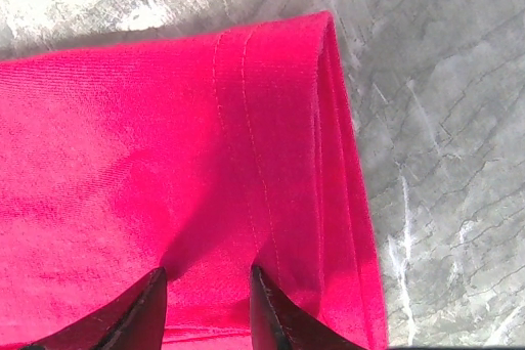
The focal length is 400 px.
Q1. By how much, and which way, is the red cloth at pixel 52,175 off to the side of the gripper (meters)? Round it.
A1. 0.05 to the left

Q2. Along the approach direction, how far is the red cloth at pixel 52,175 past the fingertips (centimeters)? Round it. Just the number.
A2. 2

